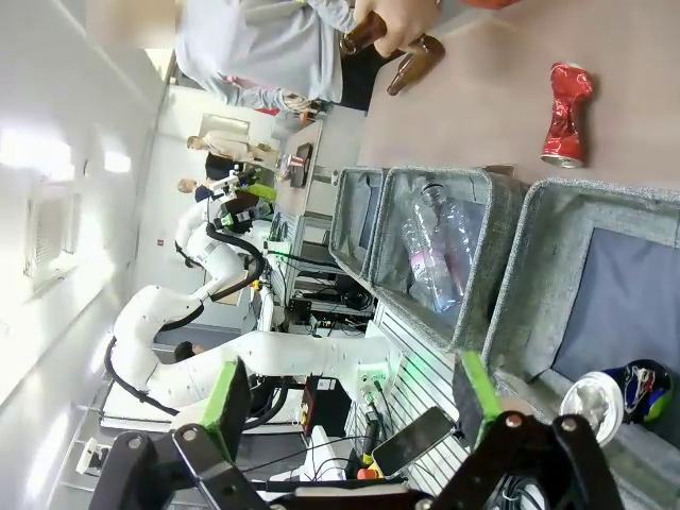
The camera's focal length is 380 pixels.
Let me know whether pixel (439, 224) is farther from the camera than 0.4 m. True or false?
true
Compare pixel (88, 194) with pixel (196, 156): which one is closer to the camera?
pixel (88, 194)
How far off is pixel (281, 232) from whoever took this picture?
2.66 m
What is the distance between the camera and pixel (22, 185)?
1.89 m
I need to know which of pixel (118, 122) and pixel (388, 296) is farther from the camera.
pixel (118, 122)
